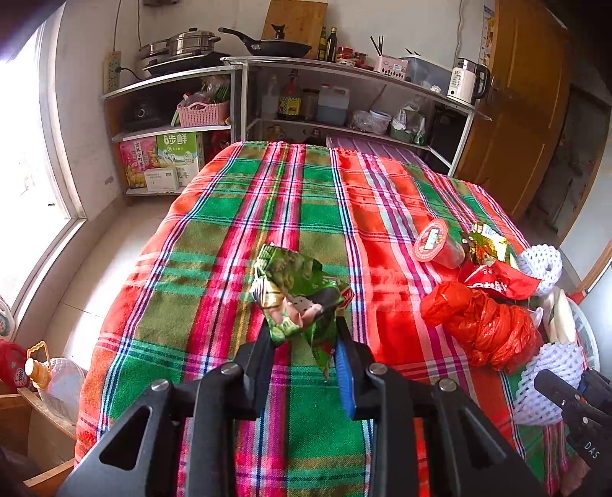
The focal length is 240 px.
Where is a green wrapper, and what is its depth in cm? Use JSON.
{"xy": [298, 297], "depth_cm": 10.5}
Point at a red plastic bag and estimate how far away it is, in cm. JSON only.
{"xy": [498, 335], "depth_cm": 11.6}
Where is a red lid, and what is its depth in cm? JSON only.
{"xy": [430, 242], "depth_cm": 19.6}
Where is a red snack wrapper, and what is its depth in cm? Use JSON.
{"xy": [498, 280], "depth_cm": 17.1}
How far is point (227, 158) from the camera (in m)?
0.330
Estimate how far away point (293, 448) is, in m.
0.097
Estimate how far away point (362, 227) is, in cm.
23.8
